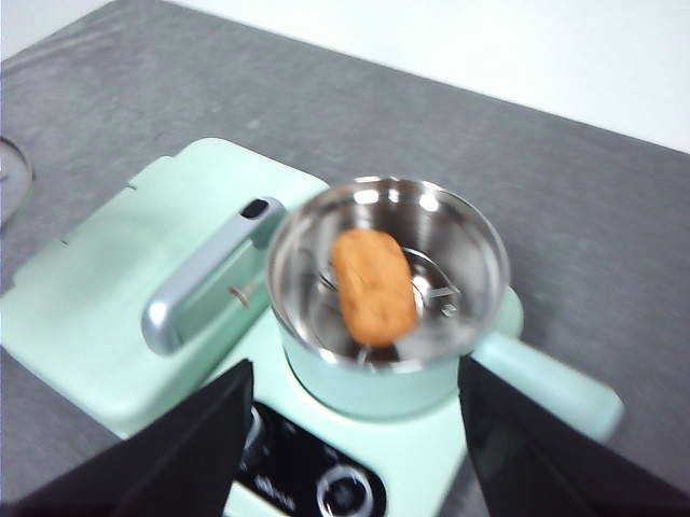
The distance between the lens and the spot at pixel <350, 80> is 0.695 metres.
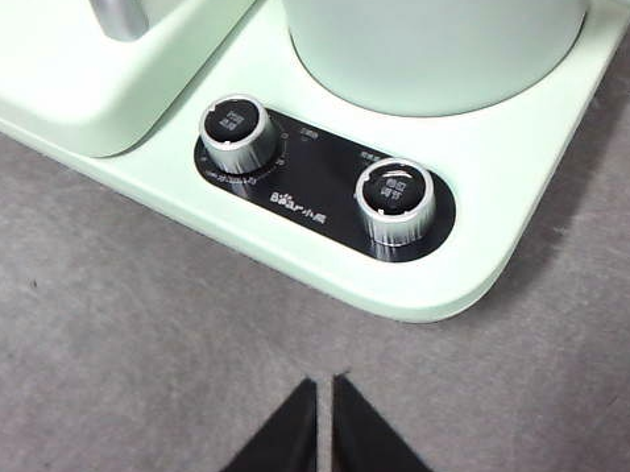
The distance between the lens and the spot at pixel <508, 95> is 0.284 metres.
